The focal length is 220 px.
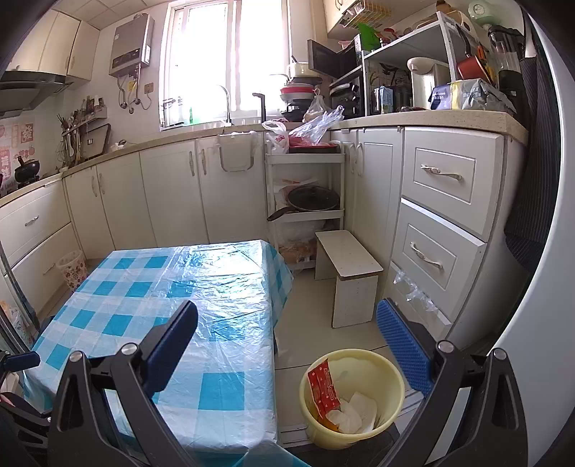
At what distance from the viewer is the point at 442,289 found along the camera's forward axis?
0.451 metres

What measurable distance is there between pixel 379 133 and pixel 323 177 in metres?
0.562

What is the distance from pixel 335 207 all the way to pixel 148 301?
0.937 metres

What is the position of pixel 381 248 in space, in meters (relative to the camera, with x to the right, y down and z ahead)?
(0.350, 0.027, 0.775)

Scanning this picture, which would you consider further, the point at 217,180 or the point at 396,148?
the point at 217,180

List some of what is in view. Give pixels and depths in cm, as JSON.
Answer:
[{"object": "red wrapper", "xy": [323, 386], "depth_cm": 42.0}, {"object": "small white stool", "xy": [350, 268], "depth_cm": 76.1}, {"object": "white shelf rack", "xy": [305, 216], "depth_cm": 105.2}, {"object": "drawers", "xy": [442, 212], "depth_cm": 44.0}, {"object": "table", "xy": [201, 298], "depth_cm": 37.9}, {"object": "yellow bin", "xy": [354, 397], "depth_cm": 43.9}]

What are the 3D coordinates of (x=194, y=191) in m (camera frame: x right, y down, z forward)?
(-0.533, -0.282, 1.157)

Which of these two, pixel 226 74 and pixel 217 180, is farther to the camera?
pixel 226 74

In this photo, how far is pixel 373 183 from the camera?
77.6cm

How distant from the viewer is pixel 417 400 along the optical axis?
480mm

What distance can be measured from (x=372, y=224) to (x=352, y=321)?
1.304 ft

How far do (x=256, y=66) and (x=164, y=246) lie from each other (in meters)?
1.578

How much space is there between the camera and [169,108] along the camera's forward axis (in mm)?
1406

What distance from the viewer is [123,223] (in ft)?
3.793

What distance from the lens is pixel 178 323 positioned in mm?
85

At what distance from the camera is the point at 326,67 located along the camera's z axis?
1.143 m

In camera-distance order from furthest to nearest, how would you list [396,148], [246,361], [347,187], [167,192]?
[167,192] > [347,187] > [396,148] > [246,361]

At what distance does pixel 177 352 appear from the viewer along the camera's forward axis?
0.079m
